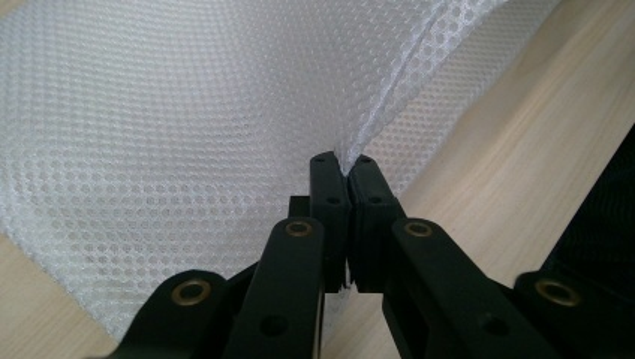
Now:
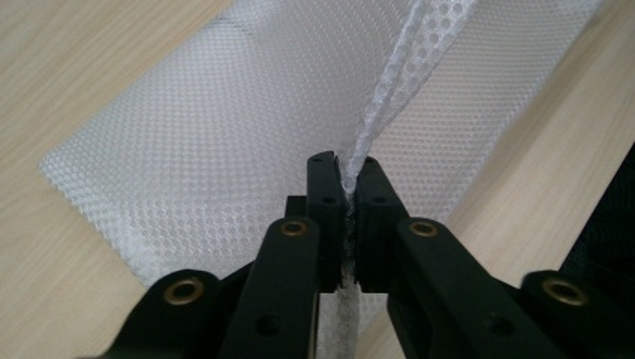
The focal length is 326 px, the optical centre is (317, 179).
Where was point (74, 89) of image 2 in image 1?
out of view
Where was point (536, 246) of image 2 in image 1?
[514, 252]
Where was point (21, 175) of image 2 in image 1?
out of view
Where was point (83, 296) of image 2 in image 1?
out of view
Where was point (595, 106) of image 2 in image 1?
[587, 102]
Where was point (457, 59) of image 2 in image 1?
hidden
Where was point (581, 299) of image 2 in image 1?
on the gripper
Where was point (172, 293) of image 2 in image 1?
on the gripper
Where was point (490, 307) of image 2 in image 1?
on the gripper
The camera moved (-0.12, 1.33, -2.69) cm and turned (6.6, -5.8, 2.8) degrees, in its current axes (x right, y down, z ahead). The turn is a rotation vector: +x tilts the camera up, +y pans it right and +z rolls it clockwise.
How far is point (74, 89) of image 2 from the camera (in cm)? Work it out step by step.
Match in image 1: out of view, so can't triangulate
Depth by eye ≈ 21.4 cm
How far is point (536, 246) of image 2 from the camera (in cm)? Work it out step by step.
Match in image 1: (514, 252)
Lens distortion: small
Without the rotation = (514, 252) rotated by (-6.6, 5.8, -2.8) degrees = (575, 288)
Shift in y = 288 - 246 = 42 px
Pixels from centre = 288 - 179 = 109 px
Depth = (focal length × move down - pixels from centre × move ahead) / shift = (326 × 1.33 - 109 × (-2.69)) / 42 = (433.58 - (-293.21)) / 42 = 726.79 / 42 = 17.3 cm
